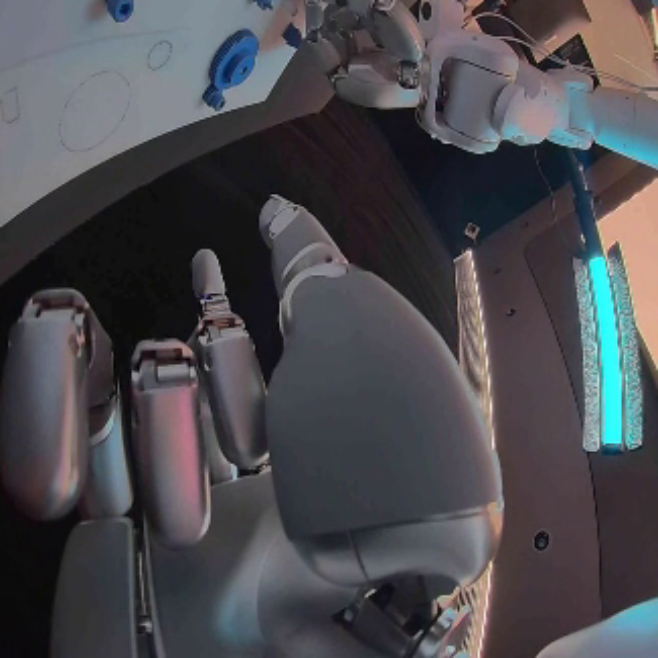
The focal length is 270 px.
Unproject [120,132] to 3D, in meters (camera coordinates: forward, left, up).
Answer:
(0.165, 0.176, 0.139)

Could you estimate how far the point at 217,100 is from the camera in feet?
0.776

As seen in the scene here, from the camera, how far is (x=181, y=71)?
17.5 cm

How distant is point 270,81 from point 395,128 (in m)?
2.307

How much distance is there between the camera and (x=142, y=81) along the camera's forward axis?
0.146 m

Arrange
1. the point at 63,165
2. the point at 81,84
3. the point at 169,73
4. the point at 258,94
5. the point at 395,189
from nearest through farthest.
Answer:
1. the point at 81,84
2. the point at 63,165
3. the point at 169,73
4. the point at 258,94
5. the point at 395,189

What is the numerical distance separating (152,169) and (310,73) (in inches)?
13.91

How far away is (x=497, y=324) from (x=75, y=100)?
7.221ft

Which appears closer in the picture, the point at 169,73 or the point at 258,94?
the point at 169,73

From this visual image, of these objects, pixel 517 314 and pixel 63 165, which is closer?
pixel 63 165

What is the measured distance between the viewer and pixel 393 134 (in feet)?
7.330

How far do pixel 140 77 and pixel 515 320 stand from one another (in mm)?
2138

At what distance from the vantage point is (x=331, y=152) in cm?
152.0

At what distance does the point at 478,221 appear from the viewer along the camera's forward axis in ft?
8.032

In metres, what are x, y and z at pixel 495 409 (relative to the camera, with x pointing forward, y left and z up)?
(1.439, -0.979, -0.378)

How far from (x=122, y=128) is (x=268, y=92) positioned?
0.270 metres

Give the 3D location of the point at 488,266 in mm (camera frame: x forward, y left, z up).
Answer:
(2269, -1473, 435)

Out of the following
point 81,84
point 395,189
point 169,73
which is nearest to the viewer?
point 81,84

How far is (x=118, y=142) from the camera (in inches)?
6.75

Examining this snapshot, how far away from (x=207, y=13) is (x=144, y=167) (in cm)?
17.1

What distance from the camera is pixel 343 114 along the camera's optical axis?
1.829m

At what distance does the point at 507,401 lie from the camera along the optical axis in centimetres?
140.9

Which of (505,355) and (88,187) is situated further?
(505,355)
